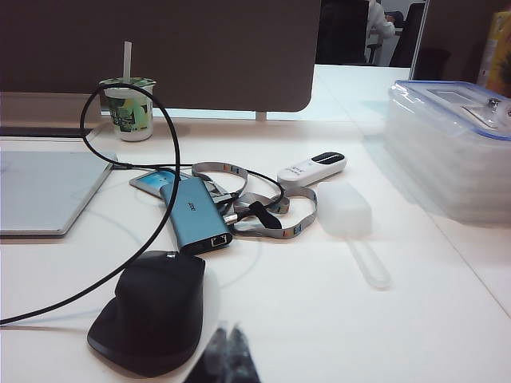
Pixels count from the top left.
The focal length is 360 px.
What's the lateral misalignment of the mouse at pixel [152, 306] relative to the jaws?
left 0.069 m
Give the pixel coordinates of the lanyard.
[274, 209]
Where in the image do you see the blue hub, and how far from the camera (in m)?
[193, 214], 0.400 m
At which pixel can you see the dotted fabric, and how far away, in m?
I don't see the dotted fabric anywhere in the frame.
